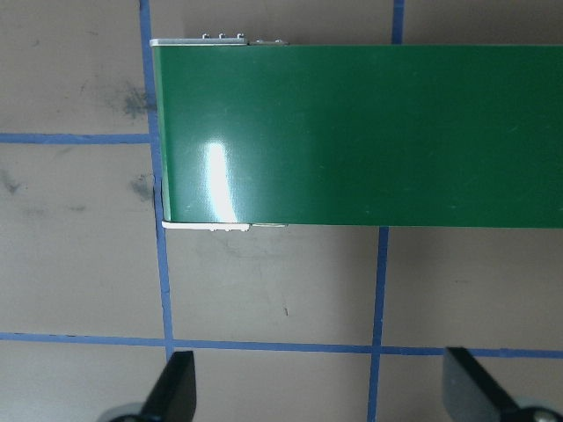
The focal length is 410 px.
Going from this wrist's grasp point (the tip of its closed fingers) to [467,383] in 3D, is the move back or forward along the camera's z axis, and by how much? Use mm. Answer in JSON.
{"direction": "back", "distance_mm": 35}

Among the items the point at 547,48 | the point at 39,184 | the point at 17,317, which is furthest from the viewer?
the point at 17,317

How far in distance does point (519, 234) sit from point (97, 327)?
0.485 meters

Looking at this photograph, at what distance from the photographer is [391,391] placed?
1.572 ft

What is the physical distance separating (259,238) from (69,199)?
21.2 cm

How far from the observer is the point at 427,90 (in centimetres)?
33.4

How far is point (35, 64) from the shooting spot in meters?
0.412

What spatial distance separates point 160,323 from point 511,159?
401 mm

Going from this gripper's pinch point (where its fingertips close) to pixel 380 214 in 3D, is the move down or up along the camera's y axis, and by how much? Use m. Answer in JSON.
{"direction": "up", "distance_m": 0.055}

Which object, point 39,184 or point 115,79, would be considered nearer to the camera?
point 115,79

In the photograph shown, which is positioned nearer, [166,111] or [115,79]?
[166,111]

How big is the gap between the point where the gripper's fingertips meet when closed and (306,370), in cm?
34.4

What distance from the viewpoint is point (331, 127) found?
345 millimetres

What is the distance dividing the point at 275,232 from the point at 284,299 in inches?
3.11

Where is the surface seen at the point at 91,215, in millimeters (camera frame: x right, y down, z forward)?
(-214, 6, 448)

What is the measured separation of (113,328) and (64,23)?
1.097 ft

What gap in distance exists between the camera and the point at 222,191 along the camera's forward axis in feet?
1.187

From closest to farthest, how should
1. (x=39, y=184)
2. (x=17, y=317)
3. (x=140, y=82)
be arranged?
(x=140, y=82) < (x=39, y=184) < (x=17, y=317)

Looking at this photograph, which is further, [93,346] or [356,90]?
[93,346]

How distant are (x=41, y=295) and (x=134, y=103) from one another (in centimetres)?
25.4

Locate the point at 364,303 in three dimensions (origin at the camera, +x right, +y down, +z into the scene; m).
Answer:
(0.088, 0.104, 0.454)

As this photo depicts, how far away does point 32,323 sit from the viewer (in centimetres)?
48.4

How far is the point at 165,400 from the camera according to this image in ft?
0.372

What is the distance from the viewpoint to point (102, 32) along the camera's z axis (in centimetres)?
40.1

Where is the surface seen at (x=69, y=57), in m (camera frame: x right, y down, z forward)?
(-0.217, -0.154, 0.408)

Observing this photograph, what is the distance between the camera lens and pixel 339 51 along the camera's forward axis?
1.080 ft

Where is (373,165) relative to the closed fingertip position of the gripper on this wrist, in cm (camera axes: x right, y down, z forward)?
(6.4, -9.7, 18.9)
